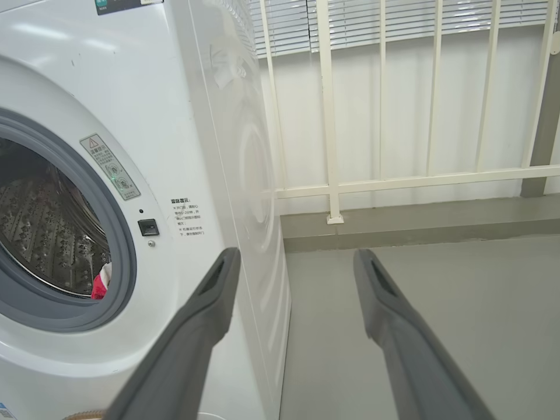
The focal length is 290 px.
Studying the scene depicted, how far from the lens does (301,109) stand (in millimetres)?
1343

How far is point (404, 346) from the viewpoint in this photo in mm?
67

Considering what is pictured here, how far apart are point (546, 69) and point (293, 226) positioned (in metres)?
1.161

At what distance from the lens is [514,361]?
23.97 inches

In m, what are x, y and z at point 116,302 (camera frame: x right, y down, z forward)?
(-0.242, 0.137, 0.416)

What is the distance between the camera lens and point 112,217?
0.367m

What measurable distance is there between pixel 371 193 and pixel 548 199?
31.10 inches

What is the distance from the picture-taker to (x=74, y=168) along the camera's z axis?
34.9cm

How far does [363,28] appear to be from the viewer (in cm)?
117.9

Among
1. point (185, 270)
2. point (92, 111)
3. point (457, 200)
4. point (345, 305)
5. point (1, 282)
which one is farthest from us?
point (457, 200)

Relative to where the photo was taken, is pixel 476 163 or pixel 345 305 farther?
pixel 476 163

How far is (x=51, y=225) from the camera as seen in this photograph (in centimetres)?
71.6

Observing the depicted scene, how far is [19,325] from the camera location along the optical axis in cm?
46.1

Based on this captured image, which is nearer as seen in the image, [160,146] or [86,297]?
[160,146]

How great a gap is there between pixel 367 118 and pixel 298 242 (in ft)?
2.112

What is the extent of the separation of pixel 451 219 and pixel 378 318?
1325 mm

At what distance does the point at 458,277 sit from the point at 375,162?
648mm

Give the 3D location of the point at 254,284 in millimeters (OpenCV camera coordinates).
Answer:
(-43, 122, 460)

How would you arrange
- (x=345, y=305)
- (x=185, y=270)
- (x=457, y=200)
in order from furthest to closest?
(x=457, y=200) > (x=345, y=305) > (x=185, y=270)

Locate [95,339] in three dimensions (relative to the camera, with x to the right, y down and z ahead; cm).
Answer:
(-30.1, 21.2, 45.2)

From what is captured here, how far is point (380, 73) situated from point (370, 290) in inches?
50.53

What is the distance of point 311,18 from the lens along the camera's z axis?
1211mm

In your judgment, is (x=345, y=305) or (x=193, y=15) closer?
(x=193, y=15)
